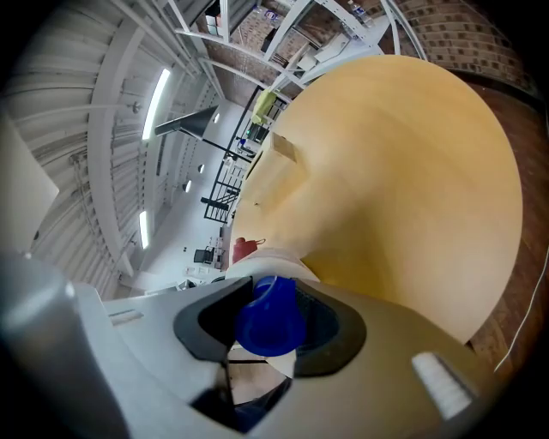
**the depth at the spot at (208, 301), in m?**
0.063 metres

**Camera distance of the spot at (223, 201), in m?**
3.930 metres

**Quick one: the spot at (313, 113) nearer the lens than the spot at (270, 297)? Return a boolean.**
false

